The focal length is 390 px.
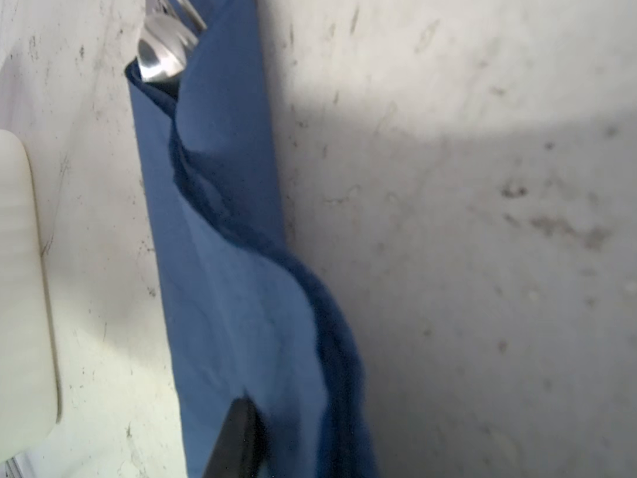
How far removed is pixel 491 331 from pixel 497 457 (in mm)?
20

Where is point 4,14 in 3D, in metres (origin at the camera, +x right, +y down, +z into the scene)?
(-0.251, -0.167, 0.269)

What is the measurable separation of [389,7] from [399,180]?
29 millimetres

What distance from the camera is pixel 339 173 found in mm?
83

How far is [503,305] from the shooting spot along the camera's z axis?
6.9cm

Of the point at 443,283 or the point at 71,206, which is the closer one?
the point at 443,283

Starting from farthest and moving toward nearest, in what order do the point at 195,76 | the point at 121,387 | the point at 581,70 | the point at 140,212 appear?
the point at 121,387
the point at 140,212
the point at 195,76
the point at 581,70

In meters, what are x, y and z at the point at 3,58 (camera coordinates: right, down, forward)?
(-0.267, -0.142, 0.290)

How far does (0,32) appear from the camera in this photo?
11.36 inches

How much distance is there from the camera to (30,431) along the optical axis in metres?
0.266

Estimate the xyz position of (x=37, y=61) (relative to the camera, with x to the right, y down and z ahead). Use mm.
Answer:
(-183, -108, 225)

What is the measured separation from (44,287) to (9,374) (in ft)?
0.181

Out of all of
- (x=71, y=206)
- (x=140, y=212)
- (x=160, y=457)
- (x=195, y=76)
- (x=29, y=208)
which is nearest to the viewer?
(x=195, y=76)

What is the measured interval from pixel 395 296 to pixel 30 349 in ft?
0.946

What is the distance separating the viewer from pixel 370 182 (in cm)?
7.9

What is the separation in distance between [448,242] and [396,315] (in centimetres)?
1.8

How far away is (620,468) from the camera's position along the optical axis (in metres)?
0.064

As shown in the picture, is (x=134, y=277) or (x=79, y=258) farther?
(x=79, y=258)

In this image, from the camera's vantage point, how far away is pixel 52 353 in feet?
0.905

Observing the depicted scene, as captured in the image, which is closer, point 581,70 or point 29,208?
point 581,70

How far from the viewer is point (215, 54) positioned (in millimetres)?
83

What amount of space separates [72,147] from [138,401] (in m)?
0.129

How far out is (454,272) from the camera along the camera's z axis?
7.3 centimetres
